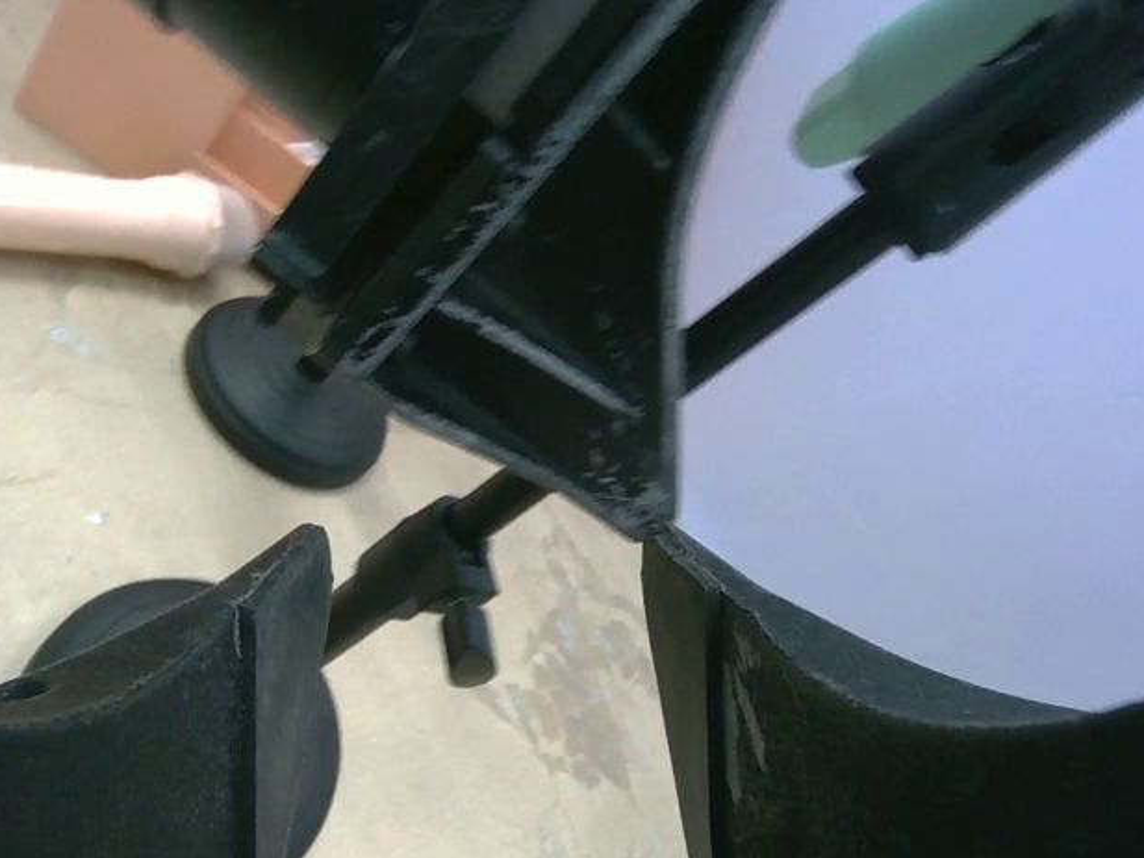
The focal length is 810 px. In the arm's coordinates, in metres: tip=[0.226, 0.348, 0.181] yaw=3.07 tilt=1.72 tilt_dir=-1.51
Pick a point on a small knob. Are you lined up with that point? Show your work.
Small knob: at (466, 629)
Going straight down, the gripper lands at: (97, 854)
Error right in the image ≈ 0.024 m
Error up in the image ≈ 0.013 m
Image right, in the arm's axes = (cos(yaw), sin(yaw)) = (cos(3.07), sin(3.07)) = (-0.997, 0.072)
Image up, in the arm's axes = (-sin(yaw), cos(yaw)) = (-0.072, -0.997)
Move = error right · image right + error up · image up = 0.024 · (-0.997, 0.072) + 0.013 · (-0.072, -0.997) = (-0.025, -0.011) m
Target = tip + move = (0.226, 0.348) + (-0.025, -0.011) = (0.201, 0.337) m
Distance to move = √((-0.025)² + (-0.011)²) = 0.027 m
Lined up (within 0.02 m)? 0.027 ≥ 0.02, so no
